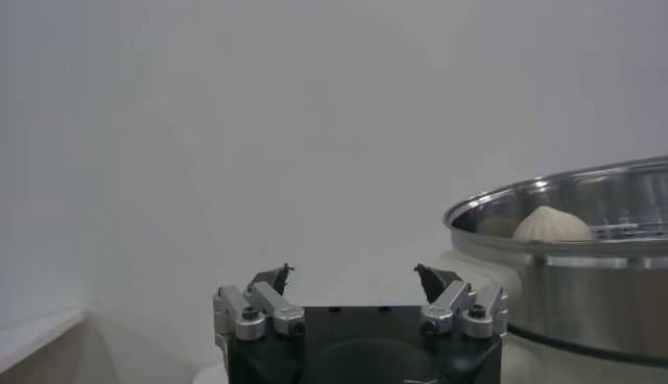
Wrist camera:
How far back from the lens is the surface at (251, 266)?
In this image, the depth of the surface at (251, 266) is roughly 63.3 centimeters.
depth of the surface at (266, 151)
The surface at (266, 151) lies at roughly 60.9 centimeters from the camera.
the depth at the surface at (379, 324)?
The depth of the surface at (379, 324) is 15.8 centimeters.
farther from camera: the surface at (606, 183) or the surface at (558, 20)?
Between the surface at (606, 183) and the surface at (558, 20), the more distant from the lens is the surface at (558, 20).
The surface at (266, 151) from the surface at (379, 324), distance?
Measured in 3D, the distance from the surface at (266, 151) to the surface at (379, 324) is 49.2 centimeters.
Estimate how far from the lens the surface at (81, 181) is.
The z-distance from the camera to the surface at (81, 181) is 59.1 centimeters.
Work out how far the surface at (281, 145) is from the camera's viewpoint.
The camera sees the surface at (281, 145) at a depth of 61.0 centimeters.
